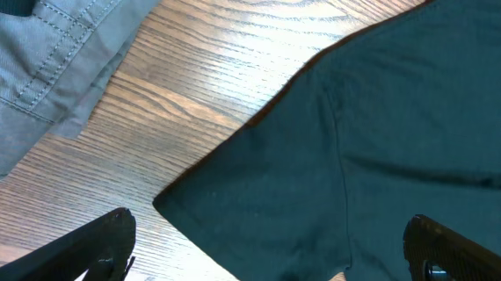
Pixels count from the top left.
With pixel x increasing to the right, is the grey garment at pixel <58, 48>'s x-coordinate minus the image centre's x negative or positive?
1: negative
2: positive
1
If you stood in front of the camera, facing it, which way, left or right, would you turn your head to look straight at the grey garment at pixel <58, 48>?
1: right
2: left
1
